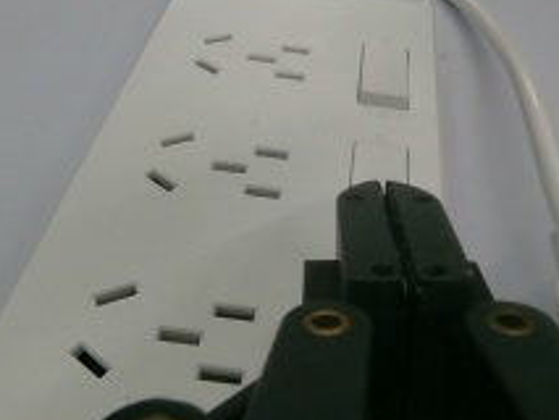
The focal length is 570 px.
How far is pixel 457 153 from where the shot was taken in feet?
0.584

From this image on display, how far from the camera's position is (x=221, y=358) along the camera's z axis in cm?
10.5

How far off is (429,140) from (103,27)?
13.7 cm

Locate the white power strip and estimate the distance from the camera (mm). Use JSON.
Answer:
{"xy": [200, 185], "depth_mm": 132}

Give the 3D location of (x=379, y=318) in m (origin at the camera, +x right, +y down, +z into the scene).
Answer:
(0.014, 0.015, 0.077)

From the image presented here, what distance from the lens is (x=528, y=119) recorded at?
0.505 feet

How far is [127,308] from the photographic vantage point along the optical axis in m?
0.112

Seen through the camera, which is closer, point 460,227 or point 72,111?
point 460,227

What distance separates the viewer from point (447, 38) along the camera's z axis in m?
0.220

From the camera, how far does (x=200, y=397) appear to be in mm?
96

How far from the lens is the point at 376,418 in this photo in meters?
0.078

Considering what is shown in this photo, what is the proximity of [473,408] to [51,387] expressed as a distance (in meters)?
0.072

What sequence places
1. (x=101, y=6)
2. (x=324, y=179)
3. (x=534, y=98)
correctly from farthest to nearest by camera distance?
1. (x=101, y=6)
2. (x=534, y=98)
3. (x=324, y=179)

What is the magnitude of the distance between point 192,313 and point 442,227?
2.01 inches

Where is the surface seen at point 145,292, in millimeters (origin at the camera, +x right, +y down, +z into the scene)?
(-26, 16, 114)

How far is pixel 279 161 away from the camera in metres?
0.138

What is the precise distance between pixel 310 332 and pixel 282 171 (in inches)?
2.79

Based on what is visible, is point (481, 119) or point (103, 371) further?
point (481, 119)
